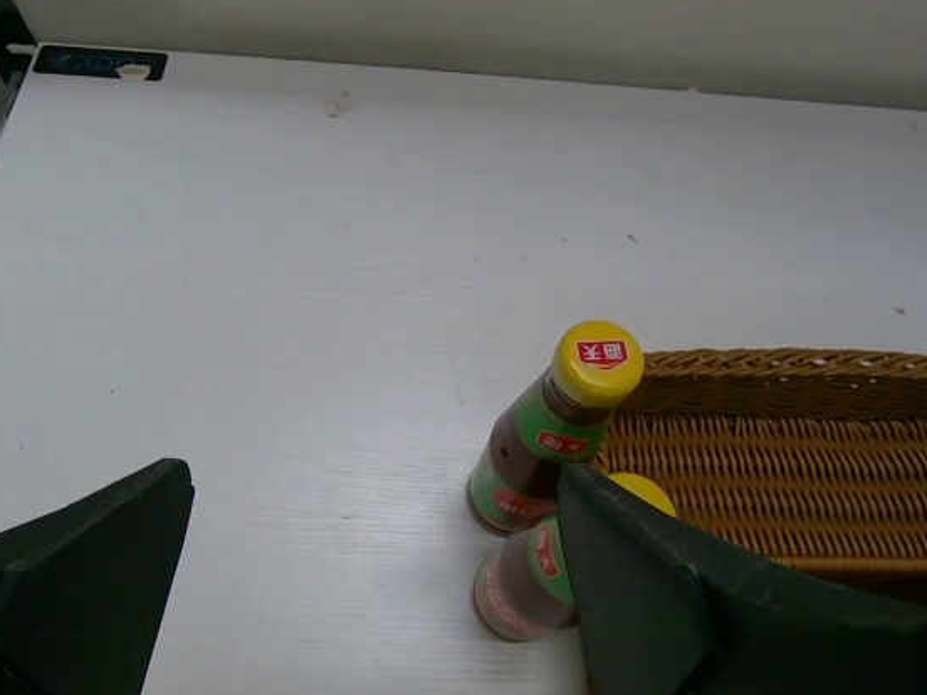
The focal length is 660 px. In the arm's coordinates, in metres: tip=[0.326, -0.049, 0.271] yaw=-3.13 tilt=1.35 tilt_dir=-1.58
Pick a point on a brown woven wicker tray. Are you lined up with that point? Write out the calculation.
Brown woven wicker tray: pixel (796, 454)
Where the gripper would land if lowered straight down: (352, 632)
Offset right in the image ≈ 0.289 m
Offset up in the image ≈ 0.112 m
Image right, in the arm's axes = (cos(yaw), sin(yaw)) = (cos(-3.13), sin(-3.13)) = (-1.000, -0.012)
Image up, in the arm's axes = (-sin(yaw), cos(yaw)) = (0.012, -1.000)
Move = offset right × image right + offset up × image up = 0.289 × (-1.000, -0.012) + 0.112 × (0.012, -1.000) = (-0.288, -0.115) m
Target = tip + move = (0.326, -0.049) + (-0.288, -0.115) = (0.038, -0.164) m
Length of the move = √((-0.288)² + (-0.115)²) = 0.310 m
Lined up (within 0.02 m)? 0.310 ≥ 0.02, so no
